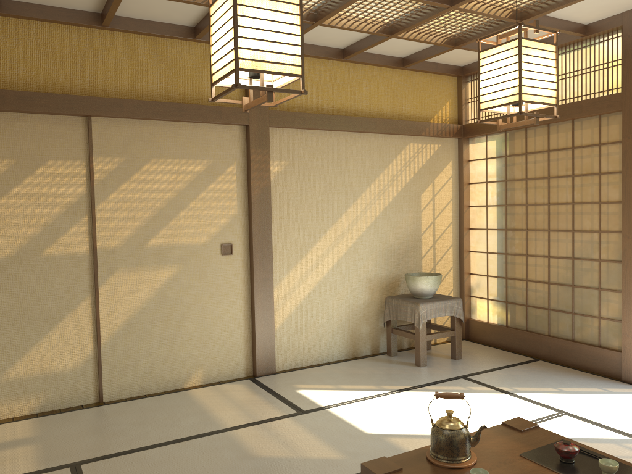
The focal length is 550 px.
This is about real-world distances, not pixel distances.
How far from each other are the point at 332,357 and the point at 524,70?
3.75m

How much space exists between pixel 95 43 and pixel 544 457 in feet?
13.3

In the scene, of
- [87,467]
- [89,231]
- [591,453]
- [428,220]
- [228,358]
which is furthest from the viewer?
[428,220]

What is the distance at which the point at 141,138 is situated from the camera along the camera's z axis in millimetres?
4390

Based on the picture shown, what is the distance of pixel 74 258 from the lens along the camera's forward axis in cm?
420

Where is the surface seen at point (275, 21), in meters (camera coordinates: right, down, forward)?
(-0.12, -0.63, 1.60)

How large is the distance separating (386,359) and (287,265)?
1354mm

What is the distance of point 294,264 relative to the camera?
5.09 m

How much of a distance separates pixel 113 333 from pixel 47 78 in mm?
1996

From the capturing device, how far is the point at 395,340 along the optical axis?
5.43m

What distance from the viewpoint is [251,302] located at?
4885 millimetres

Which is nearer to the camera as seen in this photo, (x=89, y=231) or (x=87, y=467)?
(x=87, y=467)

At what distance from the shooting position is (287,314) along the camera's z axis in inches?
200

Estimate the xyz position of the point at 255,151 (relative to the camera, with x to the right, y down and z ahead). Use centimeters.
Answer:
(-53, -75, 479)

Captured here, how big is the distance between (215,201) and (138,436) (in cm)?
198

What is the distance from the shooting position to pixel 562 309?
5.08 meters

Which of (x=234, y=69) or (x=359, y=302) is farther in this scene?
(x=359, y=302)

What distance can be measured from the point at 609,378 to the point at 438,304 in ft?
4.99

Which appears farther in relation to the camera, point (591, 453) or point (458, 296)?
point (458, 296)

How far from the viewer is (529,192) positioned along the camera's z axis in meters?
5.35

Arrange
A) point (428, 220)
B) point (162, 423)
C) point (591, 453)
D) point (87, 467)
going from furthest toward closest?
point (428, 220)
point (162, 423)
point (87, 467)
point (591, 453)

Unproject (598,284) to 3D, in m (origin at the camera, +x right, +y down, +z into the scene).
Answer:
(2.46, 0.42, 4.76)

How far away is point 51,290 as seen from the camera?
13.5 feet
